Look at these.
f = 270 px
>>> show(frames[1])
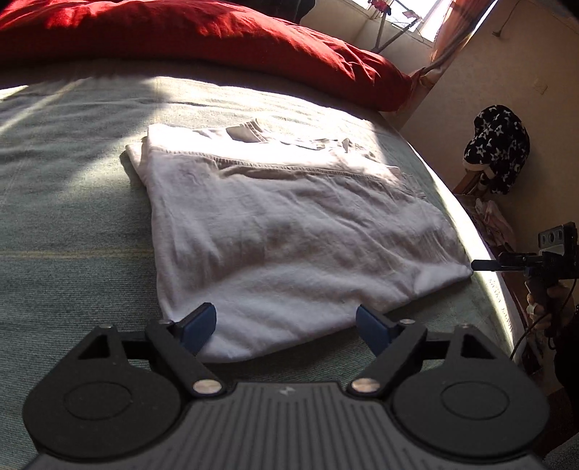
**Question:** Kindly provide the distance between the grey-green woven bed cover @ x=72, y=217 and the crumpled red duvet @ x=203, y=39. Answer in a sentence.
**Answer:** The grey-green woven bed cover @ x=72, y=217 and the crumpled red duvet @ x=203, y=39 sit about 17.8 inches from each other.

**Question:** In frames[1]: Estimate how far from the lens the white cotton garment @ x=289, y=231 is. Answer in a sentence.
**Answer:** In camera coordinates, the white cotton garment @ x=289, y=231 has a depth of 9.2 inches.

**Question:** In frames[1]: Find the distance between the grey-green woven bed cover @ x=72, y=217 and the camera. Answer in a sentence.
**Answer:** As far as I can tell, the grey-green woven bed cover @ x=72, y=217 is 6.3 inches from the camera.

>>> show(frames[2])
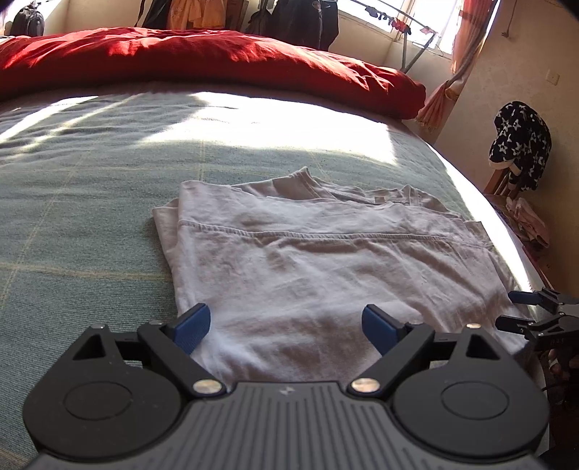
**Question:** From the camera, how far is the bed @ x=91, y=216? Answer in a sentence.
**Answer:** The bed @ x=91, y=216 sits 7.7 inches from the camera.

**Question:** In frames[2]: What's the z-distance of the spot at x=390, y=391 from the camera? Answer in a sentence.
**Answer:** The estimated depth of the spot at x=390, y=391 from the camera is 2.4 inches.

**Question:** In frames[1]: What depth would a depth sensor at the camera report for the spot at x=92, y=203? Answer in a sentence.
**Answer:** Along the camera's viewing axis, the spot at x=92, y=203 is 6.9 inches out.

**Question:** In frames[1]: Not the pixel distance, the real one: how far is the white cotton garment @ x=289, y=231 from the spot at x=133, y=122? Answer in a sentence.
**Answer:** From the white cotton garment @ x=289, y=231 to the spot at x=133, y=122 it is 9.0 inches.

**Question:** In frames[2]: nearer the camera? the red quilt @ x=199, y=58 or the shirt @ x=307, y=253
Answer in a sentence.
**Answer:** From the camera's viewpoint, the closer of the red quilt @ x=199, y=58 and the shirt @ x=307, y=253 is the shirt.

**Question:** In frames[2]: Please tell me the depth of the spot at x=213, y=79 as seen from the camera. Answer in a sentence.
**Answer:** The estimated depth of the spot at x=213, y=79 from the camera is 22.8 inches.

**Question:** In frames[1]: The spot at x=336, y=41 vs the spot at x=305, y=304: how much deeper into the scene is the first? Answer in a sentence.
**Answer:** The depth offset of the spot at x=336, y=41 relative to the spot at x=305, y=304 is 18.8 inches.

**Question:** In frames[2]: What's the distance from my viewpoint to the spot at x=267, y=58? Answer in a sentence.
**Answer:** The spot at x=267, y=58 appears at a camera distance of 23.6 inches.

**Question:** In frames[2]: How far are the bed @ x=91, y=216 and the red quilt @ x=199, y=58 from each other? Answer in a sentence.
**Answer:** Measured in 3D, the distance from the bed @ x=91, y=216 to the red quilt @ x=199, y=58 is 21.9 inches.

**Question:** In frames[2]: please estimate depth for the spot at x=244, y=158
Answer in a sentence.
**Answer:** The photo places the spot at x=244, y=158 at a depth of 13.1 inches.

